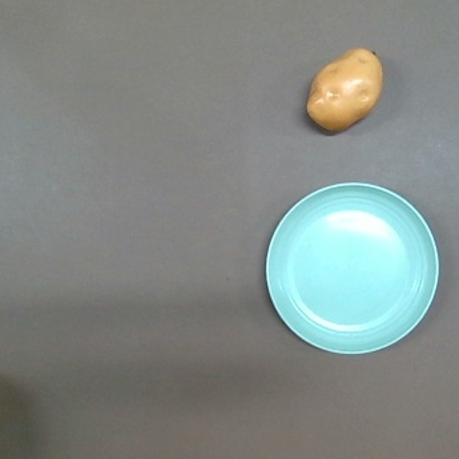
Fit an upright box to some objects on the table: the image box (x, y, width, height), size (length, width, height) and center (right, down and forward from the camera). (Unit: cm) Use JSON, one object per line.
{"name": "turquoise plate", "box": [266, 182, 173, 172], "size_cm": [19.4, 19.3, 2.1], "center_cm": [14.3, 4.7, 59.1]}

